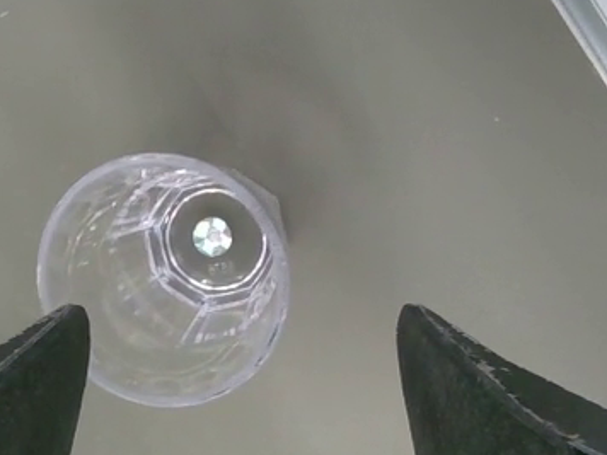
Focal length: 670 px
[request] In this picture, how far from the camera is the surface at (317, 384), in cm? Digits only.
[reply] 23.8
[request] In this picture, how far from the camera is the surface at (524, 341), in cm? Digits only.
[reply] 22.9
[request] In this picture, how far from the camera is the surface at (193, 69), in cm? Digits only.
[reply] 22.5
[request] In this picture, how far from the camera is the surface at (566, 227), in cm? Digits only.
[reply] 22.3
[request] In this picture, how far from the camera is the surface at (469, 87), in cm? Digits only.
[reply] 21.9
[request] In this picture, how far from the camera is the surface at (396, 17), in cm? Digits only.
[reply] 21.7
